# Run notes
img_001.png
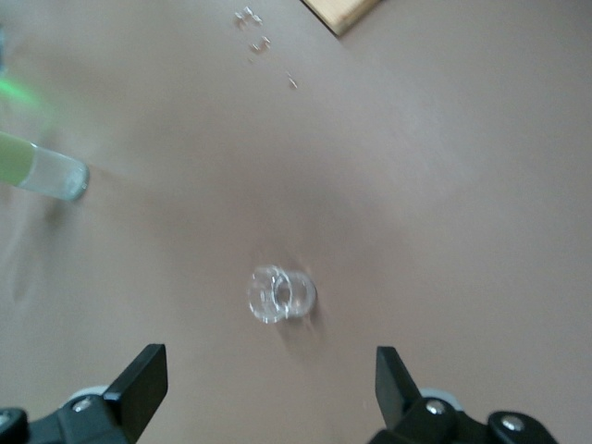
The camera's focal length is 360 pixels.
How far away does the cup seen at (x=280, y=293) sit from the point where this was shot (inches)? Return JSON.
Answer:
{"answer_in": 14.6}
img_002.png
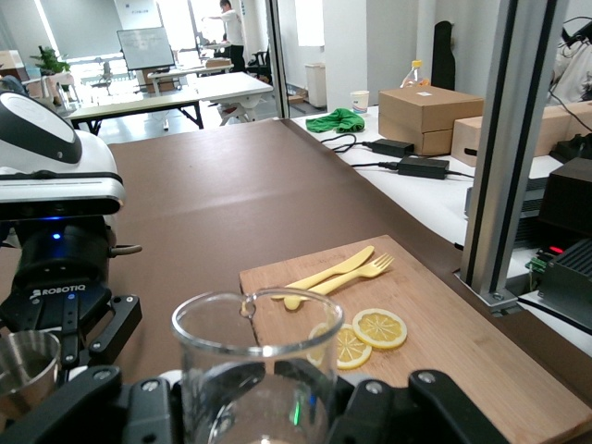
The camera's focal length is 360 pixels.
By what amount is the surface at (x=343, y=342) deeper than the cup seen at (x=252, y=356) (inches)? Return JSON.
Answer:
{"answer_in": 10.6}
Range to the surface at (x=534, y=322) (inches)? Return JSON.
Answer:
{"answer_in": 15.6}
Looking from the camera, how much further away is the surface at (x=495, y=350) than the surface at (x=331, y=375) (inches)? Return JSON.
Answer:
{"answer_in": 9.1}
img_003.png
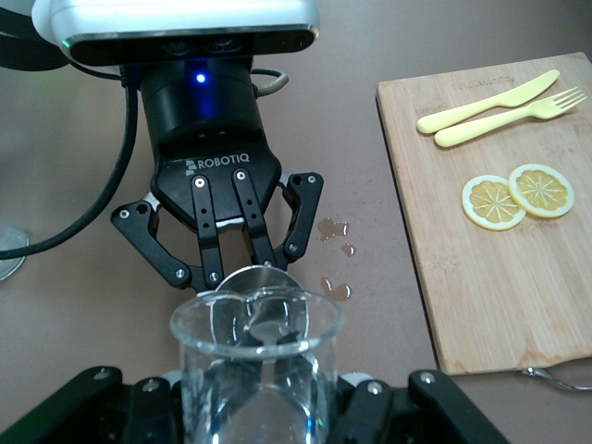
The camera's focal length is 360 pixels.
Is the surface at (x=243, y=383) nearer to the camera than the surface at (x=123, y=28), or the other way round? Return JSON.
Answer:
{"answer": "surface at (x=243, y=383)"}
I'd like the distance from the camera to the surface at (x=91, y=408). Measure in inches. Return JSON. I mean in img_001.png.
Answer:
{"answer_in": 4.0}
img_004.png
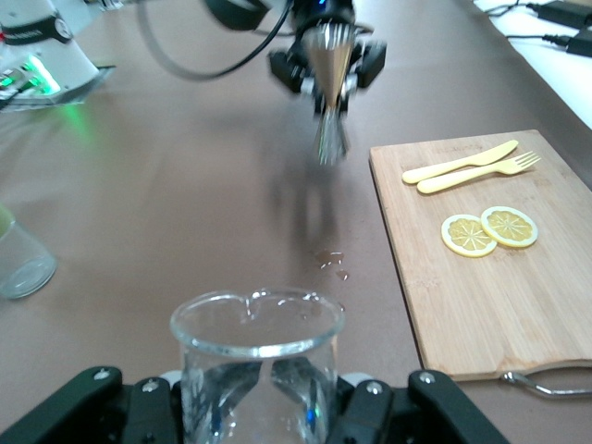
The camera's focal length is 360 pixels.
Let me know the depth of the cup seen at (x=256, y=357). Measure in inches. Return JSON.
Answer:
{"answer_in": 4.2}
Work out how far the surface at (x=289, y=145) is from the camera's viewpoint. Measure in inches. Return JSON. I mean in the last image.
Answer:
{"answer_in": 22.8}
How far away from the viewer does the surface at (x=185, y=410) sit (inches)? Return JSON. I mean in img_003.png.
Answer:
{"answer_in": 4.0}
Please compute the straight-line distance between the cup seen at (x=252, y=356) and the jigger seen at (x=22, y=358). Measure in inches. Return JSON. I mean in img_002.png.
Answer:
{"answer_in": 7.1}
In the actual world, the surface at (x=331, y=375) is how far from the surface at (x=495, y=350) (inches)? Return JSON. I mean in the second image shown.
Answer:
{"answer_in": 12.0}
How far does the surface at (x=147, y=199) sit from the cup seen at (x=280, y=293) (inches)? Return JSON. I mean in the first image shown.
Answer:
{"answer_in": 10.6}
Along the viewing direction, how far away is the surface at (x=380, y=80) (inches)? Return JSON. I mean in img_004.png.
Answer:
{"answer_in": 27.2}
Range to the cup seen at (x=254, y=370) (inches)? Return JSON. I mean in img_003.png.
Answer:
{"answer_in": 4.4}
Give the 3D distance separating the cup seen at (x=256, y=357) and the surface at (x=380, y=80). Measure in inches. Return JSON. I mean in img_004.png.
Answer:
{"answer_in": 27.0}
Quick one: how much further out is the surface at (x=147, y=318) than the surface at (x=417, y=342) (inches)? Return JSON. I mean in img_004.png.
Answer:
{"answer_in": 2.3}
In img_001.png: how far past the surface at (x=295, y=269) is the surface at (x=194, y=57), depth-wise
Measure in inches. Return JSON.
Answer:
{"answer_in": 6.2}
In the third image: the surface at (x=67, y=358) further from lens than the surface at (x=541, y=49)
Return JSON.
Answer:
{"answer": false}
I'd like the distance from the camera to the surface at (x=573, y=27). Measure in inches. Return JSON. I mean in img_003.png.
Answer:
{"answer_in": 17.7}
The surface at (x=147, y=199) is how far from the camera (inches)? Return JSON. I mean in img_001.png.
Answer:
{"answer_in": 20.3}
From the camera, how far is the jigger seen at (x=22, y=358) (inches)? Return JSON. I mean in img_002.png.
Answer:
{"answer_in": 8.0}
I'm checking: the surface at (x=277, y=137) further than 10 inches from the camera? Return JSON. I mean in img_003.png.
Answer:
{"answer": true}
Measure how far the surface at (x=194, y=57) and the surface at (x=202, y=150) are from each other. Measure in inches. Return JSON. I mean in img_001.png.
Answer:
{"answer_in": 6.4}
